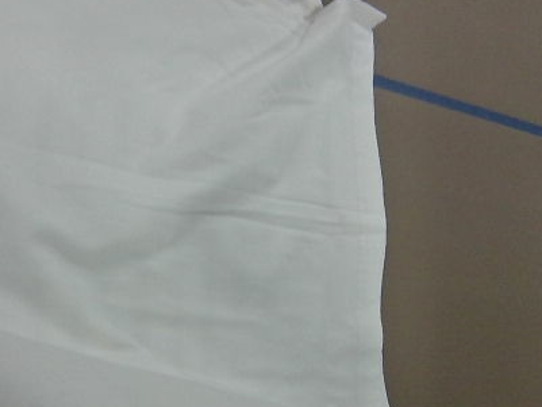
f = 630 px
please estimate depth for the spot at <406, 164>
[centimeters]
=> It's about 52.6 cm away.
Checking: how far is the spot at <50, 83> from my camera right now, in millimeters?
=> About 376 mm.
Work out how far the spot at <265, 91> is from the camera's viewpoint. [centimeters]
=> Its depth is about 46.0 cm.
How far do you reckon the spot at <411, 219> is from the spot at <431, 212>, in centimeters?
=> I get 2.4 cm.
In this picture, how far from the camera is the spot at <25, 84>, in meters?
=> Somewhere near 0.366 m.
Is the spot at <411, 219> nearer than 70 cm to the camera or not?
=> Yes.
